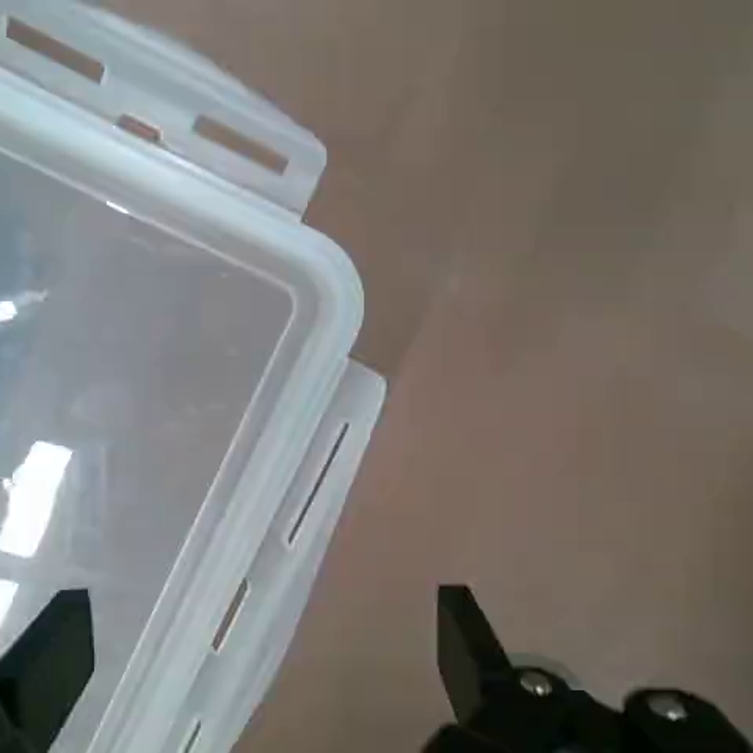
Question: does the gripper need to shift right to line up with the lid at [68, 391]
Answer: no

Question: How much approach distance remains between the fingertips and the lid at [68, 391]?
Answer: I'd say 122 mm.

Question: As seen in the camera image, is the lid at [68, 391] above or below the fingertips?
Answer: In the camera image, the lid at [68, 391] is above the fingertips.

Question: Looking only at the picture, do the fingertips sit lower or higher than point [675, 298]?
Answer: The fingertips are lower in the picture.

